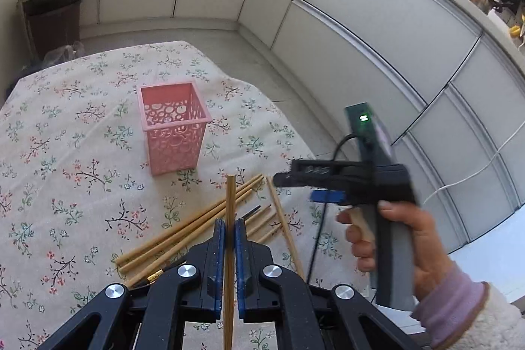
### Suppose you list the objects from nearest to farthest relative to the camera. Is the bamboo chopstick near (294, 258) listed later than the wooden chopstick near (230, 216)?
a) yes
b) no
a) yes

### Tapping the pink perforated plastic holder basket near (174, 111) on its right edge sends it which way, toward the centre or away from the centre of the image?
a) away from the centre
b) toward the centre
a) away from the centre

